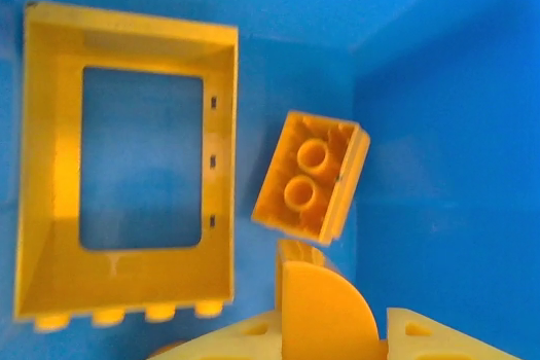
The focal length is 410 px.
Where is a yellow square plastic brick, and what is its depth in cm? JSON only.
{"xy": [66, 279], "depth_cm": 14.2}
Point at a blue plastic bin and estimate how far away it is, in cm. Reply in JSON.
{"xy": [477, 50], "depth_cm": 12.2}
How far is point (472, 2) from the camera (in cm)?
12.3
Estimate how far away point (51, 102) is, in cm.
13.7
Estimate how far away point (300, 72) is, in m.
0.184
